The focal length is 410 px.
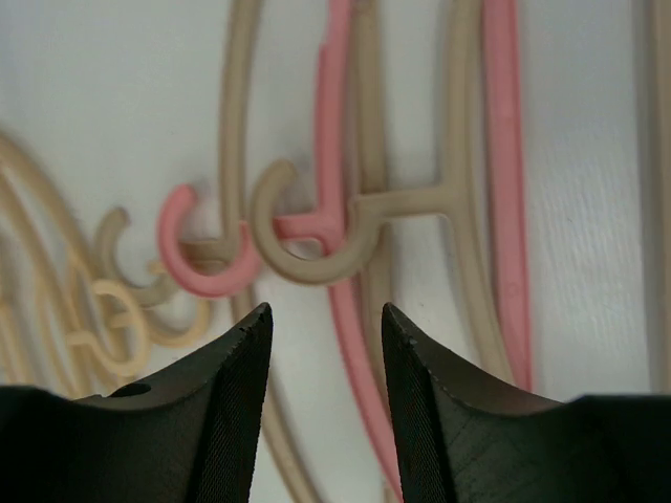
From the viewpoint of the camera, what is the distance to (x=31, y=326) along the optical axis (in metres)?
0.346

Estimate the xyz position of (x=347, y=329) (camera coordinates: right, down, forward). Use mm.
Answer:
(7, 45, 247)

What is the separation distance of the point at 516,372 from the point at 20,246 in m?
0.387

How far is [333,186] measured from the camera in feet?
0.780

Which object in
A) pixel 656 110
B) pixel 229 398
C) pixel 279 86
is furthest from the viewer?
pixel 279 86

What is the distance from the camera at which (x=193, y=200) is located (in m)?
0.267

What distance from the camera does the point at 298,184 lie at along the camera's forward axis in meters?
0.258

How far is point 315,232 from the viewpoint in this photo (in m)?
0.244

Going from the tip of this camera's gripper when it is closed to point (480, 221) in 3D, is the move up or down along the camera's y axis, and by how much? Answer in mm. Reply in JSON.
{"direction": "up", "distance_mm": 39}

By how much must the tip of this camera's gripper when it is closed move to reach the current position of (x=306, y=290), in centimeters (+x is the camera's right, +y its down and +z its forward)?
(-1.5, 0.3, 11.6)

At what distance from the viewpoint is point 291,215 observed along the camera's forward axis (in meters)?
0.249

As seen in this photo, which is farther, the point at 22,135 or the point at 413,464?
the point at 22,135

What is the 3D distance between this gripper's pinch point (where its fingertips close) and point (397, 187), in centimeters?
11.4

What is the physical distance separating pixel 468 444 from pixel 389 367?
7.4 centimetres

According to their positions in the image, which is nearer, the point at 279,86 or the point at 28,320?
the point at 279,86

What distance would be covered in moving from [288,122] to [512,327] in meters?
0.179

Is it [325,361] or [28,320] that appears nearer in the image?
[325,361]

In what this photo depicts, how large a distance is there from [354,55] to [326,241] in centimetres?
10.6

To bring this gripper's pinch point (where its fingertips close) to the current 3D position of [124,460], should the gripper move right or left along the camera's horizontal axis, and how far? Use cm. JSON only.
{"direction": "left", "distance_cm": 2.2}

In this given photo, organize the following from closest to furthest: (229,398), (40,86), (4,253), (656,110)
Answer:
(229,398)
(656,110)
(40,86)
(4,253)

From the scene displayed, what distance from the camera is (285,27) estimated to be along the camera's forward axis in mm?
246

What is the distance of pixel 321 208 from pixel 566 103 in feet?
0.460

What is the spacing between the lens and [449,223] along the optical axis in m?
0.232

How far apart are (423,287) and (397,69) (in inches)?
4.92

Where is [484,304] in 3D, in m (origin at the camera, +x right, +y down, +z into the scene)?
(0.084, 0.028, 0.231)

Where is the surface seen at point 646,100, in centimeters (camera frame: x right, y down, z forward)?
(15.1, -7.5, 19.7)

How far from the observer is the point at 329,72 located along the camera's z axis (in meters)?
0.230
